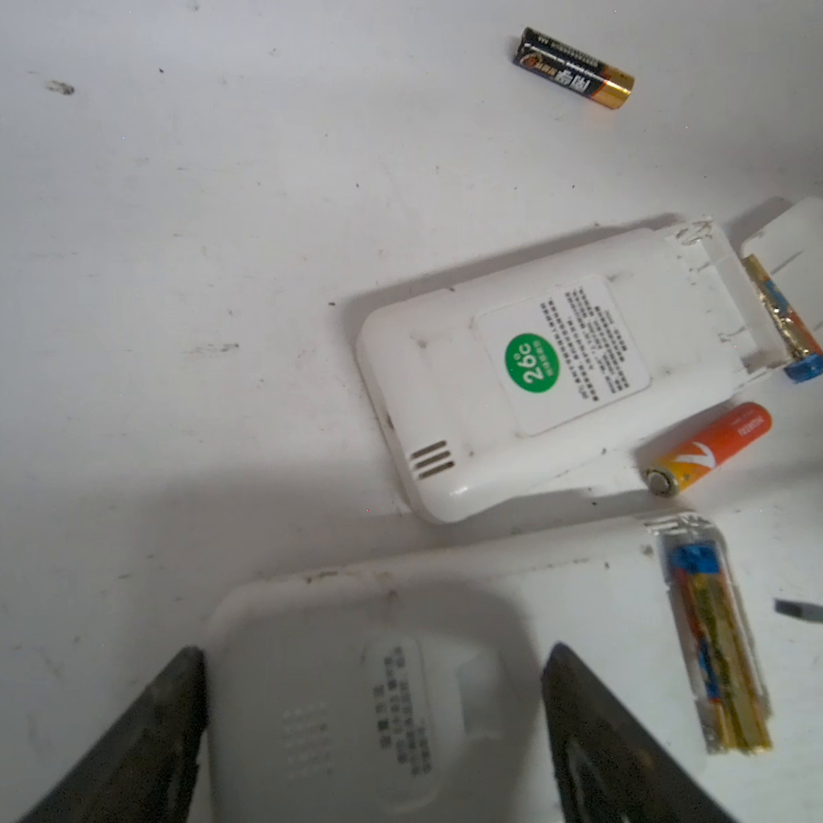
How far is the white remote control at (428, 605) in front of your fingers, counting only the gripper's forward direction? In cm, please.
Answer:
1.1 centimetres
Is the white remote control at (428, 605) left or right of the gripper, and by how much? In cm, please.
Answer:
right: 1.3 centimetres
